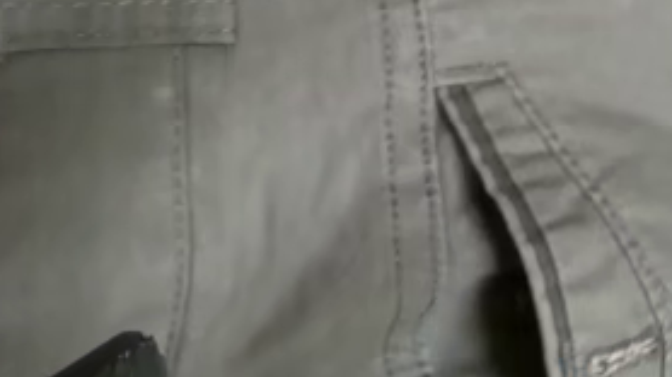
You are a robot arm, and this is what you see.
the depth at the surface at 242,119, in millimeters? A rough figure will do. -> 187 millimeters
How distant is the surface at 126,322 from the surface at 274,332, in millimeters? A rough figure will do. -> 34 millimeters
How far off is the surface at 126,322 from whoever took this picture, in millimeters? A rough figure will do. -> 186 millimeters
